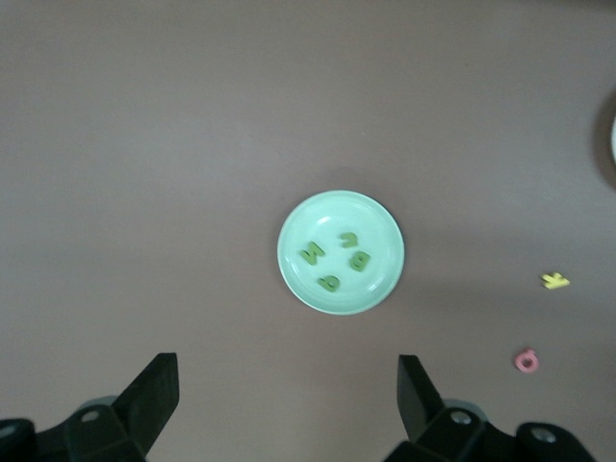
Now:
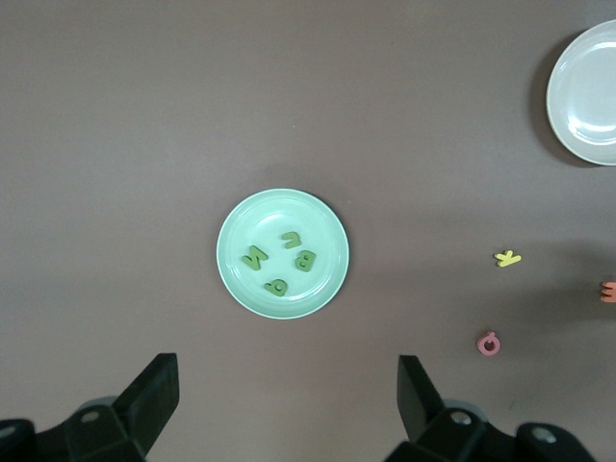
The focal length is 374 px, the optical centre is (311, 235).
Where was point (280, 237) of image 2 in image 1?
[339, 236]
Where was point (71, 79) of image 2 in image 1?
[163, 70]
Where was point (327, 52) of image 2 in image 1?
[404, 67]
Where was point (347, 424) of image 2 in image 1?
[380, 422]
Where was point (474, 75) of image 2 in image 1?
[542, 102]
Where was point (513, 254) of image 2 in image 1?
[561, 277]
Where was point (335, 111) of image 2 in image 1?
[404, 123]
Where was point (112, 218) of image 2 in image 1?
[183, 202]
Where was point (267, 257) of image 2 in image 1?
[323, 254]
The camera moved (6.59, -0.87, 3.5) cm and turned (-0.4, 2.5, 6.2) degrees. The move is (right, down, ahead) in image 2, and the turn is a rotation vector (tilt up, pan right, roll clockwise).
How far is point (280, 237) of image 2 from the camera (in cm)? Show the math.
Match in image 1: (339, 236)
Lens distortion: small
Without the rotation = (339, 236) rotated by (0.4, -2.5, -6.2) degrees = (322, 231)
Shift in x = 322 - 280 = 42 px
Pixels from centre = 322 - 311 = 11 px
Depth = (focal length * move right - pixels from centre * move ahead) / shift = (374 * 6.59 - 11 * 3.5) / 42 = (2464.66 - 38.5) / 42 = 2426.16 / 42 = 57.8 cm
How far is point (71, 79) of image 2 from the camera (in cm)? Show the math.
Match in image 1: (163, 70)
Lens distortion: small
Without the rotation = (163, 70) rotated by (0.4, -2.5, -6.2) degrees = (126, 82)
Shift in x = 126 - 71 = 55 px
Pixels from centre = 126 - 311 = -185 px
Depth = (focal length * move right - pixels from centre * move ahead) / shift = (374 * 6.59 - (-185) * 3.5) / 55 = (2464.66 - (-647.5)) / 55 = 3112.16 / 55 = 56.6 cm
